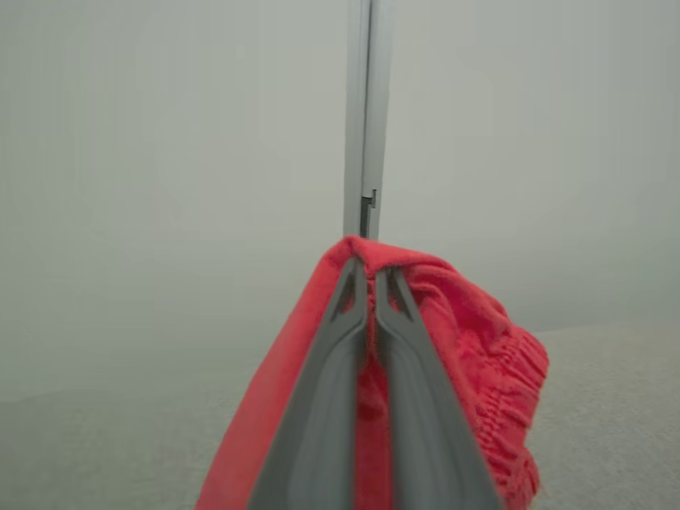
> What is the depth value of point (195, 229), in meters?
I'd say 0.587 m.
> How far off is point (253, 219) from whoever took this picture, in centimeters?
59.6 cm from the camera.
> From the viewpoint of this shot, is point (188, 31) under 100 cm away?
yep
